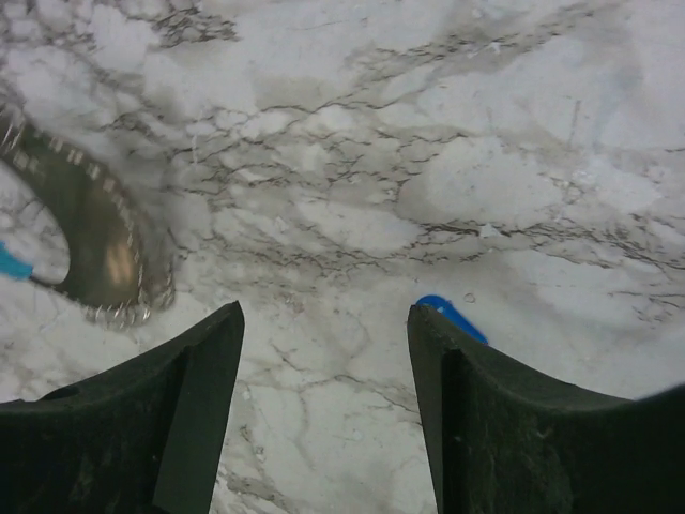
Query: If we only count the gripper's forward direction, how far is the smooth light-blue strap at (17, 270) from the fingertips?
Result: ~10.0 centimeters
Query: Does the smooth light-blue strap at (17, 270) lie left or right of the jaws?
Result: Left
